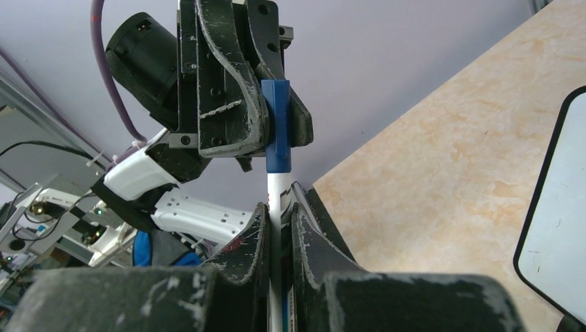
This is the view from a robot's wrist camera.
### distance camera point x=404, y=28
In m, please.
0.678 m

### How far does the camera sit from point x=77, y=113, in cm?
60.7 cm

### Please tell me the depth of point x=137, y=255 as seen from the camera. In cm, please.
83.4 cm

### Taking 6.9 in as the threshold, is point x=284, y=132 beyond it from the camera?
No

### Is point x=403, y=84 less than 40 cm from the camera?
No

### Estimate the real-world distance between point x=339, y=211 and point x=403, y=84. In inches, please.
14.4 in

